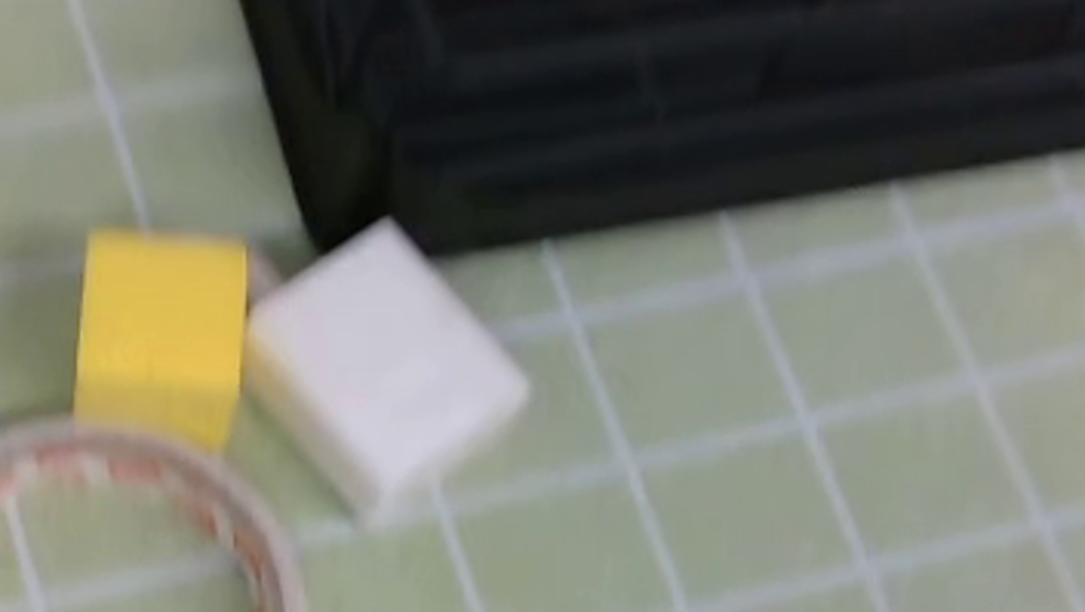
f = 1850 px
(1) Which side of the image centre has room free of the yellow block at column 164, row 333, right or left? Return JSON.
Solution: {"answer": "right"}
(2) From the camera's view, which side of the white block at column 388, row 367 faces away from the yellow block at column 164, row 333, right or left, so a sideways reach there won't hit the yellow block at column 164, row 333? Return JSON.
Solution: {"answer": "right"}
